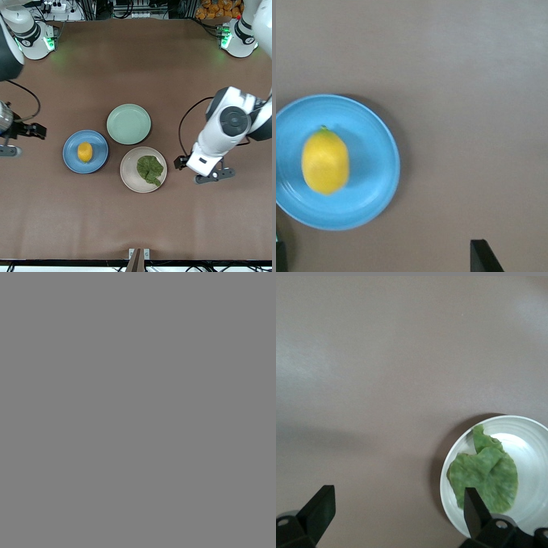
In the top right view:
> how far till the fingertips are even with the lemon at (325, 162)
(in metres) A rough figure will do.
0.23
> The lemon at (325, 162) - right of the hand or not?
No.
